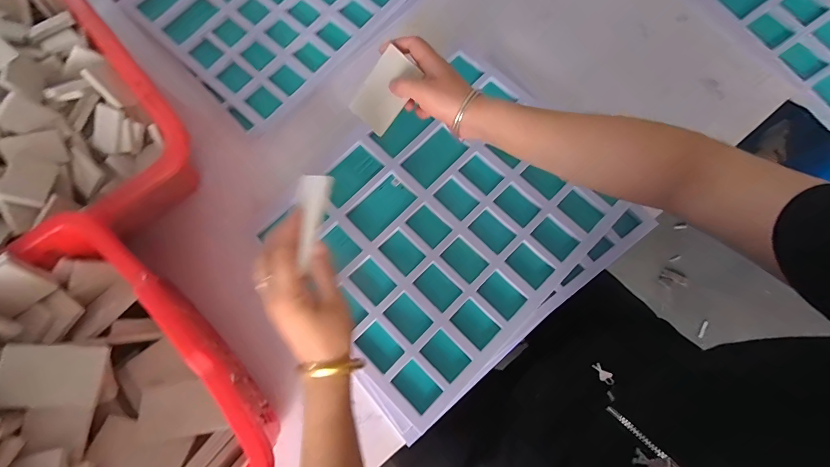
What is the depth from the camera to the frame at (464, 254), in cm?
52.1
